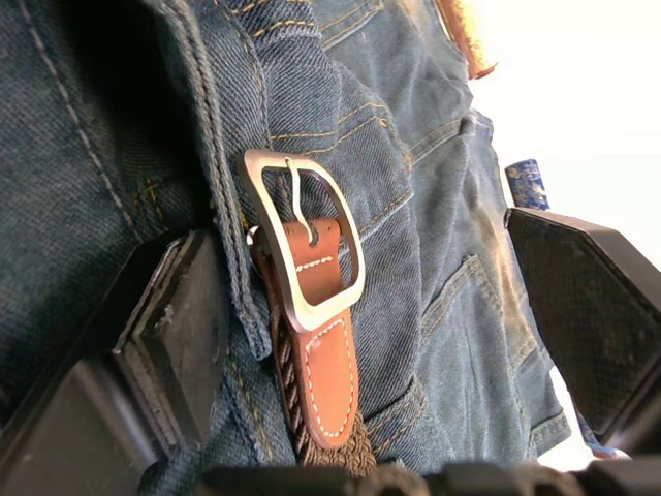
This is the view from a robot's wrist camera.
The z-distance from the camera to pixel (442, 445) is 160 millimetres.
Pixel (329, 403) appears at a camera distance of 101 millimetres.
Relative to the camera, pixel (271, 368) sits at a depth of 96 millimetres.
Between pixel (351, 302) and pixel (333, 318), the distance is 9 millimetres.
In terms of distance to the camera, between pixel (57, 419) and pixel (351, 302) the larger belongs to pixel (351, 302).
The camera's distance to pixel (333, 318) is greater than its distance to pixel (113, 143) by 25 millimetres.
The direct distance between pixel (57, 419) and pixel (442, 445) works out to 147 millimetres.
